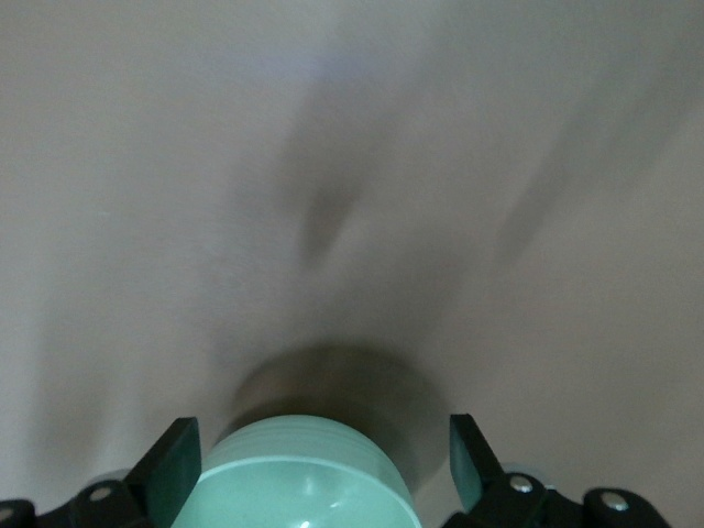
The range from the camera to the surface at (232, 339) is 9.0 inches.
The camera depth at the surface at (33, 44) is 6.8 inches.
A straight line from the surface at (232, 339) to the surface at (282, 61) would be 5.5 inches long.
The range from the camera to the surface at (282, 61) is 6.9 inches.
